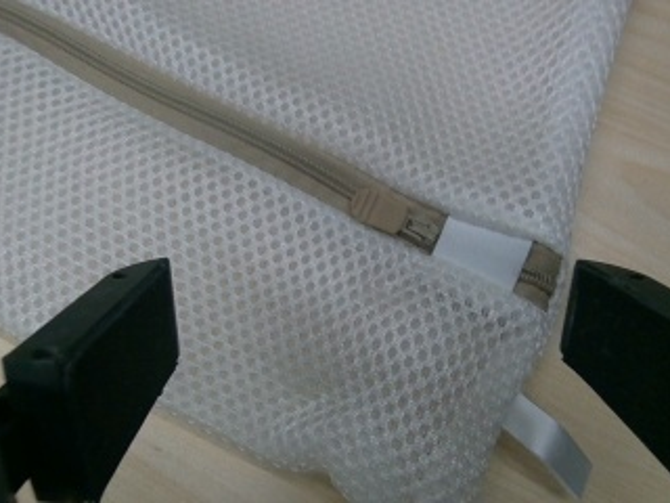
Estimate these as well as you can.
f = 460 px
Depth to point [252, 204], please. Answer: 14.0 cm
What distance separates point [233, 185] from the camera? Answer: 14.2 cm
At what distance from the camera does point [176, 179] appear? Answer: 14.5 cm
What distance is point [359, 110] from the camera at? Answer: 15.1 cm
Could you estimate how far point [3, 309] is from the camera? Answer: 13.9 cm
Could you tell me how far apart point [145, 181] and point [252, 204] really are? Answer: 3.7 cm
